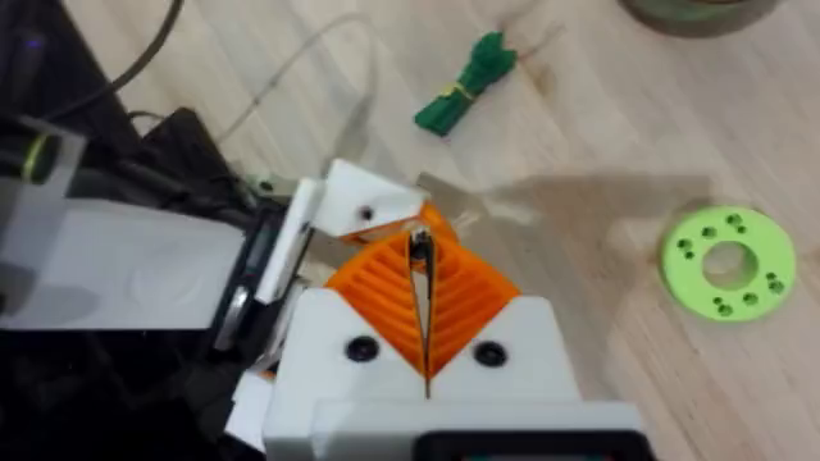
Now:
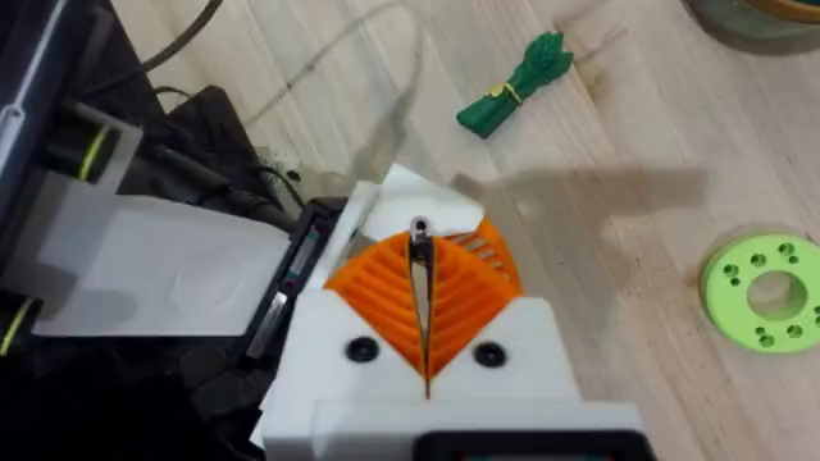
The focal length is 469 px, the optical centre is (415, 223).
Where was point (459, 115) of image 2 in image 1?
[416, 117]
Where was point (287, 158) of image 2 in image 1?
[259, 170]
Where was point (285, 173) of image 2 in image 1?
[257, 184]
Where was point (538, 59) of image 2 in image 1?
[484, 58]
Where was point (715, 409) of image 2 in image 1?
[685, 382]
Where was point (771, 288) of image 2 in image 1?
[725, 259]
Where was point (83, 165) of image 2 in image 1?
[25, 168]
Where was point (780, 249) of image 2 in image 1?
[729, 220]
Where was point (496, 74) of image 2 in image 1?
[448, 75]
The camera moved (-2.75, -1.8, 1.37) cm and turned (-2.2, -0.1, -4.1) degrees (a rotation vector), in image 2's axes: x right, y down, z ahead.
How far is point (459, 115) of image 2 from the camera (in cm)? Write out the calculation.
In image 1: (416, 117)
Lens distortion: small
Corrected for the turn = (416, 117) rotated by (2.2, 0.1, 4.1) degrees = (425, 98)
Parallax in x = 425 − 459 = -34 px
Pixels from centre = 425 − 415 = 10 px
Depth = (focal length × move right − pixels from centre × move ahead) / parallax = (469 × (-2.75) − 10 × 1.37) / (-34) = (-1289.75 − 13.7) / (-34) = -1303.45 / (-34) = 38.3 cm
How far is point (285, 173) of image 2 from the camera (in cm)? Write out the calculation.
In image 1: (257, 184)
Lens distortion: small
Corrected for the turn = (257, 184) rotated by (2.2, 0.1, 4.1) degrees = (261, 155)
Parallax in x = 261 − 285 = -24 px
Pixels from centre = 261 − 415 = -154 px
Depth = (focal length × move right − pixels from centre × move ahead) / parallax = (469 × (-2.75) − (-154) × 1.37) / (-24) = (-1289.75 − (-210.98)) / (-24) = -1078.77 / (-24) = 44.9 cm
